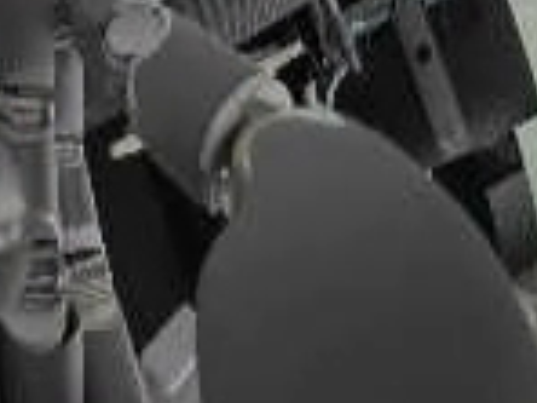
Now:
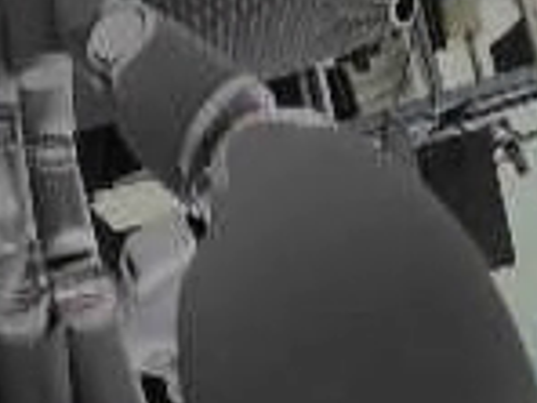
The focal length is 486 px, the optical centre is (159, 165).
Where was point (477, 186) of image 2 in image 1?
[492, 38]
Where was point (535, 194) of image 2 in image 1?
out of view
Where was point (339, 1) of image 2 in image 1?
out of view
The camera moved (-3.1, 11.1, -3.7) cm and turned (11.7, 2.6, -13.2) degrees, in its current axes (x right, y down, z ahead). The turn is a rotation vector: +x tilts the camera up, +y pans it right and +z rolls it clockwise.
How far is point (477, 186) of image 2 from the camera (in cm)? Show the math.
Same point in image 1: (492, 38)
Lens distortion: too large to triangulate
Depth ~ 112.5 cm
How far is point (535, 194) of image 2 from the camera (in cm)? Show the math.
Same point in image 1: out of view, so can't triangulate
Depth ~ 252.6 cm
